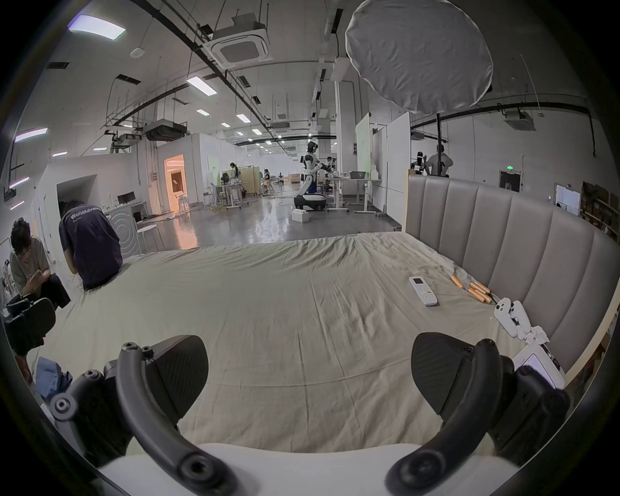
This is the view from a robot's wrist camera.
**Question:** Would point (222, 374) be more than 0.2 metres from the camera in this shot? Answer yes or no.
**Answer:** Yes.

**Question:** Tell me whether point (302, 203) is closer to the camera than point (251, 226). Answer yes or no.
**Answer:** No.

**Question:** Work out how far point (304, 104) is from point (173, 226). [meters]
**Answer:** 6.41 metres.

